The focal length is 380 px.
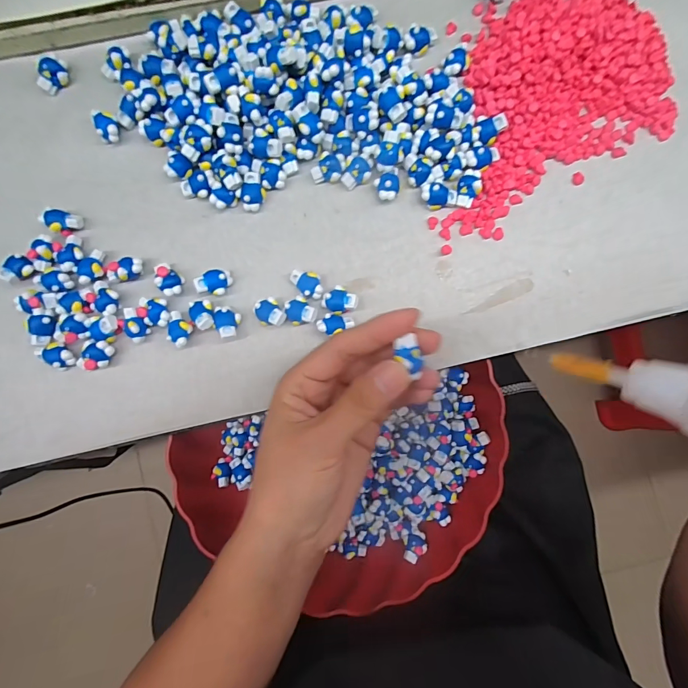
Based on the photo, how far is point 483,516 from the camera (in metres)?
0.270

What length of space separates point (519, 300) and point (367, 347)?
4.80 inches

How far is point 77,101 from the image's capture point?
0.249m

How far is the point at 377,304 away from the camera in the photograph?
238 mm

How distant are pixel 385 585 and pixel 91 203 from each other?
12.89 inches

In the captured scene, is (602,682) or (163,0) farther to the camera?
(163,0)

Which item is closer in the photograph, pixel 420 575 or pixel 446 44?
pixel 446 44

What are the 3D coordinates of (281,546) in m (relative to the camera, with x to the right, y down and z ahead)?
(-0.029, 0.094, 0.178)

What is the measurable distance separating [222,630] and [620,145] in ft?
1.188

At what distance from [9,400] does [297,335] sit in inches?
6.97

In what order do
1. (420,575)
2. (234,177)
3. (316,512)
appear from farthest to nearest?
(420,575) → (234,177) → (316,512)

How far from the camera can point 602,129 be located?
0.243 metres

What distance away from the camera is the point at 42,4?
0.254 m

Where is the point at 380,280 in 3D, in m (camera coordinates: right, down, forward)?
(0.023, -0.040, 0.240)

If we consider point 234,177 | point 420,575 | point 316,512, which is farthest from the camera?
point 420,575

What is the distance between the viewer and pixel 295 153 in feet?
0.772

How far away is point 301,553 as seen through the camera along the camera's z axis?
184 mm

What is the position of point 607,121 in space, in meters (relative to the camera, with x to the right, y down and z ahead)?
(0.168, -0.142, 0.244)

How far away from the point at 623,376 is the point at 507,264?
0.417ft

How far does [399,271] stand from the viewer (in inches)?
9.47

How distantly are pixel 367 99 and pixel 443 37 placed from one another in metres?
0.075

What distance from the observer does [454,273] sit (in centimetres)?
24.0
